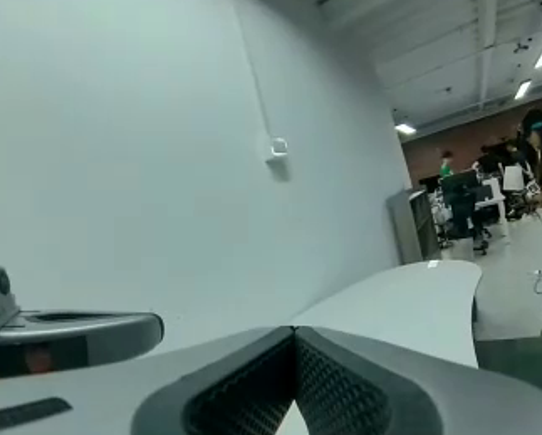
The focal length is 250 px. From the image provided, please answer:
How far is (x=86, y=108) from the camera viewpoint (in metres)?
0.48

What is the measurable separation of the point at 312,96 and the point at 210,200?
828 mm

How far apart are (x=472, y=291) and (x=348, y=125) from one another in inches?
44.27

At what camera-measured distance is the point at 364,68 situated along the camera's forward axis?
6.430 feet

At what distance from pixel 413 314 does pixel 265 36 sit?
3.983 feet

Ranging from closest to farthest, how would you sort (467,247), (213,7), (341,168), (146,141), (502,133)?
(146,141)
(213,7)
(341,168)
(467,247)
(502,133)

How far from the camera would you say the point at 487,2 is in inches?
50.17

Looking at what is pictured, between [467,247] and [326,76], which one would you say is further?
[467,247]

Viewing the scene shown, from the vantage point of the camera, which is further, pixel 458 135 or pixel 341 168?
pixel 458 135

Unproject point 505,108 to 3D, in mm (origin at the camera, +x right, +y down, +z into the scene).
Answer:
(4316, -1984, 3339)

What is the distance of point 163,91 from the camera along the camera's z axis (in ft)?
2.06

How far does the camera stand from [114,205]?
0.52 meters

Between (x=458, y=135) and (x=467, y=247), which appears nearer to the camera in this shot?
(x=467, y=247)

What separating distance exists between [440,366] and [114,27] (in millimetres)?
866

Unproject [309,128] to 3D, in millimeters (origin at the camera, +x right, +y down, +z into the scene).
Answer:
(170, -400, 1094)

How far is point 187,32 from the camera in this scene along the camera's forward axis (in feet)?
2.28

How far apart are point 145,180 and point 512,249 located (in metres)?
4.26

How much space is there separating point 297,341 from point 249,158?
747mm

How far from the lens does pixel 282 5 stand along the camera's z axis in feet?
3.77

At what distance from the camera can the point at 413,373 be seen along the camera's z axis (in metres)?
0.06

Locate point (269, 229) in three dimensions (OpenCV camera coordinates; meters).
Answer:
(-0.006, 0.038, 0.822)

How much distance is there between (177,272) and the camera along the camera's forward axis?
59.0cm

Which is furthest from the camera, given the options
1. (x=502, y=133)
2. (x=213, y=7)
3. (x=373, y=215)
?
(x=502, y=133)
